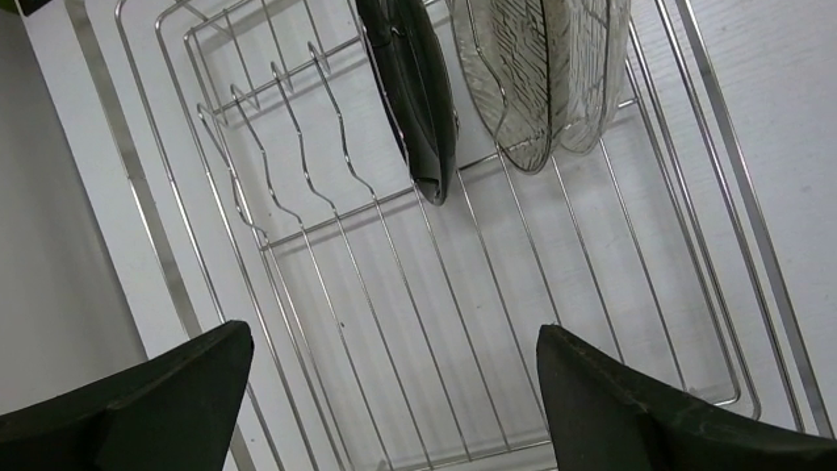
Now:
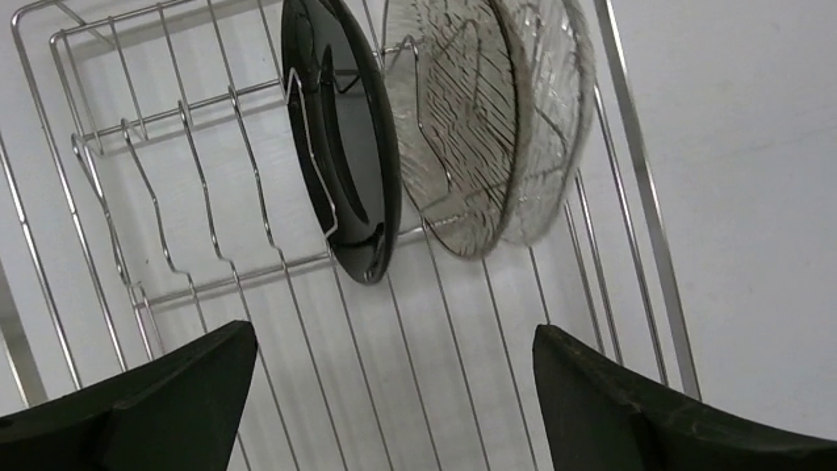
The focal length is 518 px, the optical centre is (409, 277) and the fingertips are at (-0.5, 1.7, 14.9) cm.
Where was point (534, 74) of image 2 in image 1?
out of view
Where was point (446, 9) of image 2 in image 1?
out of view
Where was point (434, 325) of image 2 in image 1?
[521, 252]
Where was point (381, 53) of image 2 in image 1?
out of view
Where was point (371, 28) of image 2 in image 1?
out of view
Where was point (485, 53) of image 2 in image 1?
out of view
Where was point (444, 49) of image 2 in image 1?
out of view
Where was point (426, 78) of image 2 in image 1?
[489, 8]
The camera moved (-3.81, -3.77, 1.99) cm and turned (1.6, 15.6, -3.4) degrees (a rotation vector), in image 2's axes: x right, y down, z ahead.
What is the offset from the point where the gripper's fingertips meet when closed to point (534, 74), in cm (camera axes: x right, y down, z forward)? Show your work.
Same point in image 1: out of view, so can't triangulate
Depth ~ 19.7 cm
Right of the camera = (x - centre x) * depth / focal length = (534 - 409) * 19.7 / 518 = 4.8 cm
Down from the camera = (y - centre y) * depth / focal length = (74 - 277) * 19.7 / 518 = -7.7 cm
Offset = (right, down, depth) - fingertips = (4.8, -7.7, 19.7) - (-0.5, 1.7, 14.9) = (5.3, -9.4, 4.8) cm
Between the fingers? no
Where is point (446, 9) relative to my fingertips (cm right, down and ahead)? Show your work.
Same point in image 1: out of view, so can't triangulate
Depth ~ 22.3 cm
Right of the camera = (x - centre x) * depth / focal length = (446 - 409) * 22.3 / 518 = 1.6 cm
Down from the camera = (y - centre y) * depth / focal length = (9 - 277) * 22.3 / 518 = -11.5 cm
Offset = (right, down, depth) - fingertips = (1.6, -11.5, 22.3) - (-0.5, 1.7, 14.9) = (2.1, -13.2, 7.4) cm
Between the fingers? no
